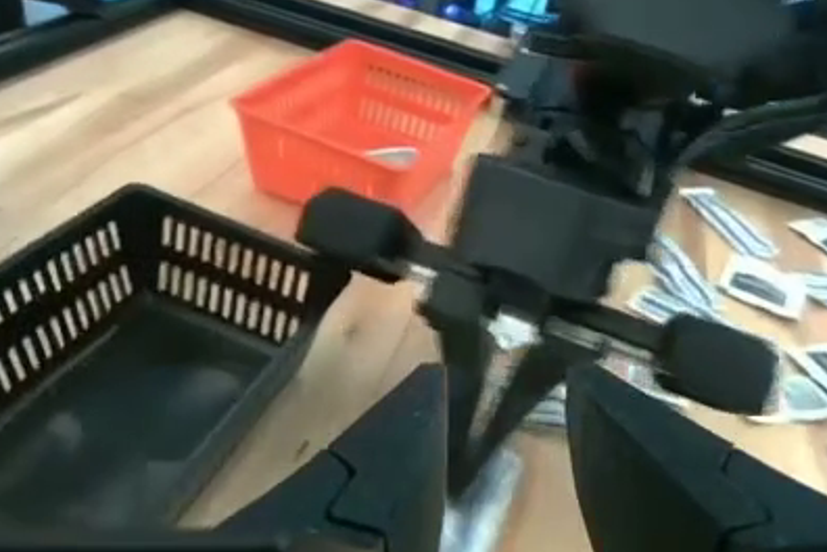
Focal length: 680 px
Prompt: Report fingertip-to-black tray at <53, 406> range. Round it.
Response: Looks like 0.24 metres.

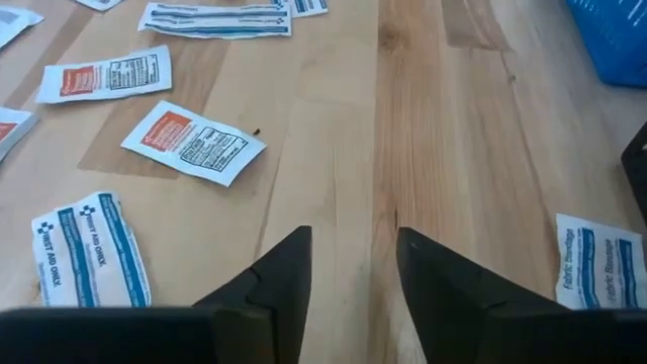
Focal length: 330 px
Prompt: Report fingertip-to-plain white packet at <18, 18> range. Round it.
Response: Looks like 0.24 metres.

